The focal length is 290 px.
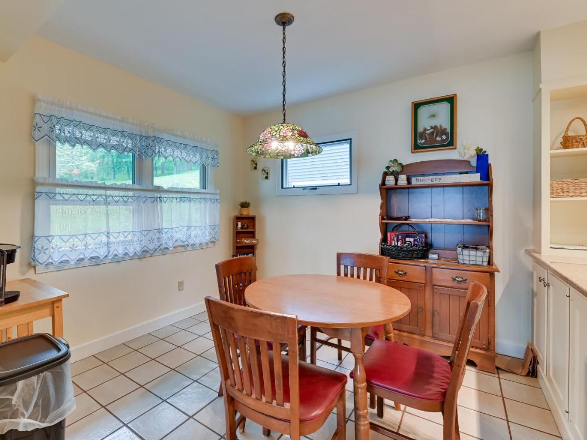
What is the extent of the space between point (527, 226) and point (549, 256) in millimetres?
417

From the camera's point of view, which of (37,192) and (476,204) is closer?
(37,192)

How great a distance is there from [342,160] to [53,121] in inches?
108

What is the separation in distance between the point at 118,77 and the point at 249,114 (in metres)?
1.68

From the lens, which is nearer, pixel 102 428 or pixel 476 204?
pixel 102 428

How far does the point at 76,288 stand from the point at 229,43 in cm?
242

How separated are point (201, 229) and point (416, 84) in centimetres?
287

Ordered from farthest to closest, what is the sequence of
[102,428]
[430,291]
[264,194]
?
[264,194], [430,291], [102,428]

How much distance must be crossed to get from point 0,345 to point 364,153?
3182 millimetres

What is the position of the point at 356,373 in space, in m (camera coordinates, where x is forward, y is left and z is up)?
(1.40, -0.30, -0.74)

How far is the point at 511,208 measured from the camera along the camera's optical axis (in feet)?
8.34

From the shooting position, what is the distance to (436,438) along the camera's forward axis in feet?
5.45

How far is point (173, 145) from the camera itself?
3.16 meters

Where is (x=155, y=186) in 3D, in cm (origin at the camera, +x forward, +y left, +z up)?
(301, 145, 35)

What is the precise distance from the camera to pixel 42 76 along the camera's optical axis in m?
2.27

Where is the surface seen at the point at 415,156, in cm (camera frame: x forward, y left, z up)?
(295, -124, 65)

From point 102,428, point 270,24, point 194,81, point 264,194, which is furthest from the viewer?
point 264,194

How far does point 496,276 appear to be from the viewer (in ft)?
8.50

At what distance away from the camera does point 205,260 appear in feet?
12.0

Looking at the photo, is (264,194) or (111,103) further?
(264,194)

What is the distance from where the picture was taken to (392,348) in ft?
5.53

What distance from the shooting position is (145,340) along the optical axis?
2850mm

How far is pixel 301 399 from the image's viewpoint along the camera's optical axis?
49.6 inches
